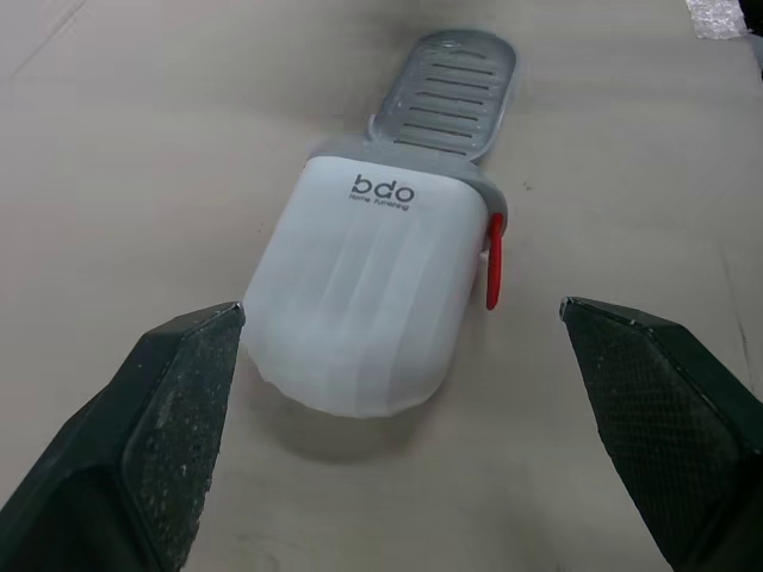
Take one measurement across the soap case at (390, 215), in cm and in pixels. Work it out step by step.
Real size: about 7.1 cm
Edges: (302, 174), (501, 268)
Apparent size = sqrt((501 - 302)^2 + (268 - 174)^2) = 220 px
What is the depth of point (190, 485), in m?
0.071
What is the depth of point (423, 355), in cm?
11.8
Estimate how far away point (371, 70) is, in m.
0.241
